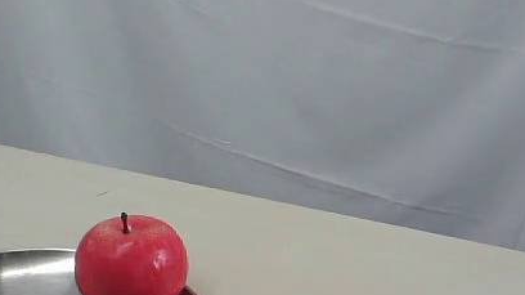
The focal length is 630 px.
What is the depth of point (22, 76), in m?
1.10
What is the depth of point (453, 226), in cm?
105.9
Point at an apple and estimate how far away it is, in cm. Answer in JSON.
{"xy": [133, 267], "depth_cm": 46.0}
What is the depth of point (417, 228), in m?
1.07
